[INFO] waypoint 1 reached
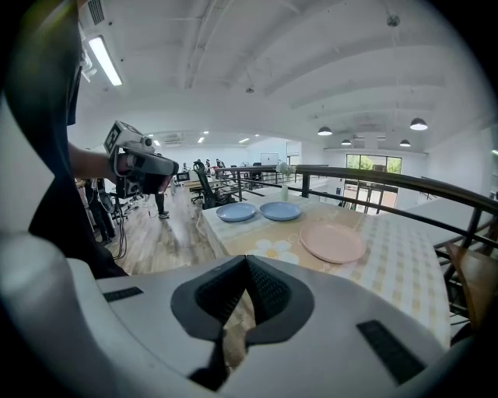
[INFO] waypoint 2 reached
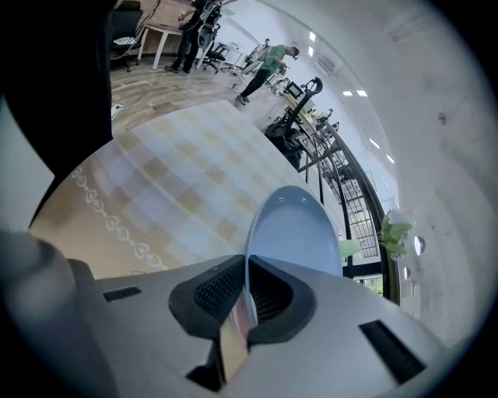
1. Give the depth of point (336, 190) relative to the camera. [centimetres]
337.2 cm.
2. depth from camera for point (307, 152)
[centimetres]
104.5 cm.
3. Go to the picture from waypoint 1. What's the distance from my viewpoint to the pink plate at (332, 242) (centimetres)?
37.6 cm.
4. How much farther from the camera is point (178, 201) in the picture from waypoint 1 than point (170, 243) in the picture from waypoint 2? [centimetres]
369.1 cm.
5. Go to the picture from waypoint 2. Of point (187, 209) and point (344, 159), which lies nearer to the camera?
Point (187, 209).
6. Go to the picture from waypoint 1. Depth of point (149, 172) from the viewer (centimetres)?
16.9 cm.
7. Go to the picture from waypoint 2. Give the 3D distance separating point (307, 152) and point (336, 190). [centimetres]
332.8 cm.
